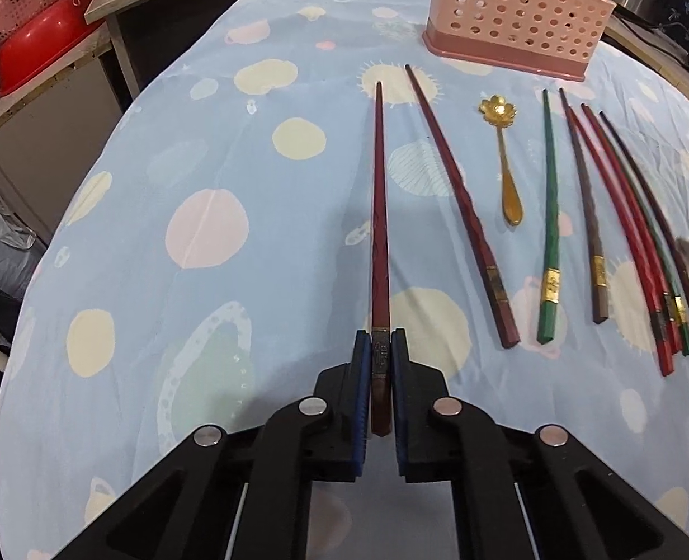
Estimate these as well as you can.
How do the pink perforated utensil holder seen at 514,10 and the dark red chopstick seen at 380,201 compare, which is closer to the camera? Tell me briefly.
=> It looks like the dark red chopstick is nearer.
Need to know if the gold flower spoon seen at 506,161 is further from the camera than pixel 359,265. Write 1 for yes and 0 for no.
=> 1
What is the depth value of pixel 345,197? Tell me briefly.
=> Roughly 17.9 centimetres from the viewpoint.
What distance is pixel 565,284 from the camera at? Tell me briefly.
=> Around 15.5 centimetres.
How long would a straight line from the gold flower spoon seen at 506,161 to the dark red chopstick seen at 380,201 be? Tell me briefly.
=> ~9.5 centimetres
Distance between pixel 359,265 and the pink perforated utensil holder seen at 514,10 please
Tell me briefly.
=> roughly 27.3 centimetres
For the log: distance between pixel 603,310 and pixel 570,314? Tell me briefly.
=> Around 2.1 centimetres.
For pixel 525,187 and pixel 570,314, whose distance to the camera is larger? Tell me briefly.
=> Pixel 525,187 sits farther back.
